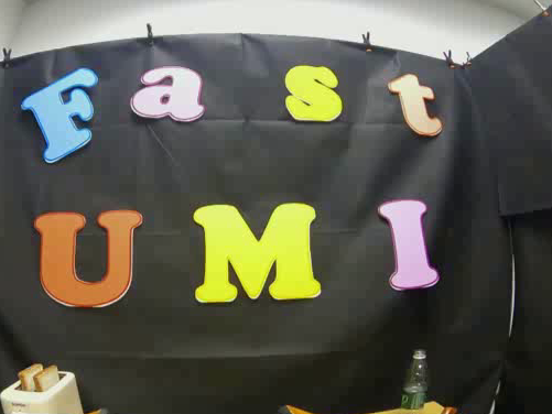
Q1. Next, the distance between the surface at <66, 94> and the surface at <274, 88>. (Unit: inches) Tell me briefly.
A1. Estimated: 26.0 inches.

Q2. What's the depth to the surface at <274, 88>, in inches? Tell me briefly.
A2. Close to 41.3 inches.

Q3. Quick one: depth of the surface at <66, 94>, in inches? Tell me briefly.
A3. Estimated at 37.1 inches.

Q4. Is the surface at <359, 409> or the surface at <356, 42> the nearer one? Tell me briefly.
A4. The surface at <359, 409>, it seems.

